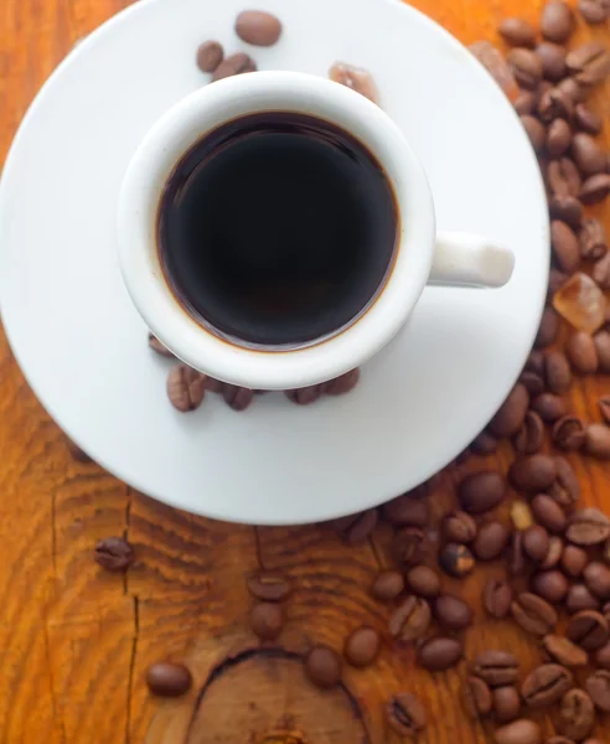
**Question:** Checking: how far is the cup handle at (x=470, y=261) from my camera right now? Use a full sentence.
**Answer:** The range from the camera to the cup handle at (x=470, y=261) is 25.7 centimeters.

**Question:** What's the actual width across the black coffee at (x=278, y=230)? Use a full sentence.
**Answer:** To grasp the black coffee at (x=278, y=230), the gripper must open about 5.2 centimeters.

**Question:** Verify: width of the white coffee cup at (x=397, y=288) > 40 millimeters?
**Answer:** Yes.

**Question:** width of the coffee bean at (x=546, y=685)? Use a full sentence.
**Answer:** The span of the coffee bean at (x=546, y=685) from edge to edge is 1.0 centimeters.

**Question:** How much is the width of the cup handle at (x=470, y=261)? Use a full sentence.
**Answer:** To fit around the cup handle at (x=470, y=261), the fingers should spread 1.0 centimeters.

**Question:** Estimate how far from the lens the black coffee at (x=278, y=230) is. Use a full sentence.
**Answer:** In this image, the depth of the black coffee at (x=278, y=230) is roughly 28.7 centimeters.

